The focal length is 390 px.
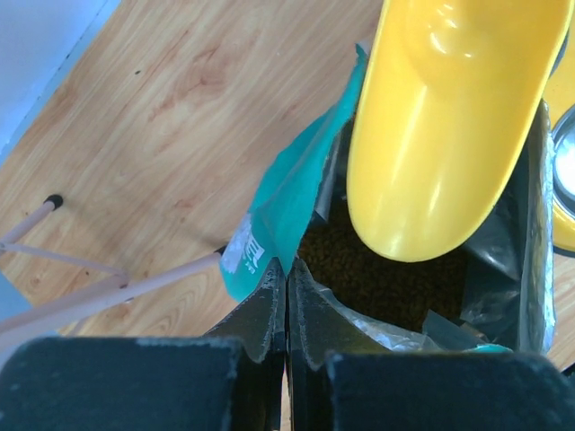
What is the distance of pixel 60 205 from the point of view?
54.9cm

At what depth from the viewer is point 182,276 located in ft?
1.429

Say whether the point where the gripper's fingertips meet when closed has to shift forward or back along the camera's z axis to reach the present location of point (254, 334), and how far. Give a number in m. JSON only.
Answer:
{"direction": "back", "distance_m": 0.071}

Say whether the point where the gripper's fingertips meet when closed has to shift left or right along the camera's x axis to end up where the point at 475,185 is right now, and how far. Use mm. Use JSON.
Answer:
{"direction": "right", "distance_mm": 69}

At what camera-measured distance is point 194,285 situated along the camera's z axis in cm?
52.5

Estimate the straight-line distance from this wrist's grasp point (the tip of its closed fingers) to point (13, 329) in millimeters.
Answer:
277

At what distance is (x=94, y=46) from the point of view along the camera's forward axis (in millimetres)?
517

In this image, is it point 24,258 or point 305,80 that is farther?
point 24,258

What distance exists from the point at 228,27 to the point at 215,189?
20.0 centimetres

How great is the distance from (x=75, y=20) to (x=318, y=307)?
0.572 m

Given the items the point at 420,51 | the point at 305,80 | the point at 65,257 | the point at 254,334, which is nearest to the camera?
the point at 254,334

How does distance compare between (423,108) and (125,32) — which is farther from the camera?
(125,32)

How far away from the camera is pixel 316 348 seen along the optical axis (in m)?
0.070

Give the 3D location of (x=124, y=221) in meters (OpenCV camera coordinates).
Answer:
(-0.224, 0.008, 0.536)

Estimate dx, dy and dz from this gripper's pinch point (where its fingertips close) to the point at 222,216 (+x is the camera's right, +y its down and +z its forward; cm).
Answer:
(-8.5, -1.7, 35.7)

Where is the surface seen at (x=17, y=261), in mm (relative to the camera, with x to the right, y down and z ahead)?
(-404, 69, 580)

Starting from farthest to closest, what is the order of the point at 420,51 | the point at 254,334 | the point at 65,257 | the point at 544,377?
1. the point at 65,257
2. the point at 420,51
3. the point at 254,334
4. the point at 544,377

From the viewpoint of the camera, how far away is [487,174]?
139 millimetres

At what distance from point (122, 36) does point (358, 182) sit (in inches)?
19.20

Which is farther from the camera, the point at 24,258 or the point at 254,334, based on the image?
the point at 24,258

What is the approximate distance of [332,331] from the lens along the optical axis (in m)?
0.080

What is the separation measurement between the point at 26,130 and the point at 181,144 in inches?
9.48

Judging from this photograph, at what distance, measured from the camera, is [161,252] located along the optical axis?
530 millimetres

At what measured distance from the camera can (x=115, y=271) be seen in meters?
0.541

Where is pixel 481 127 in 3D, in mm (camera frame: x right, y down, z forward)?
(69, -31, 137)

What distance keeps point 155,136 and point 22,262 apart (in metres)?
0.291
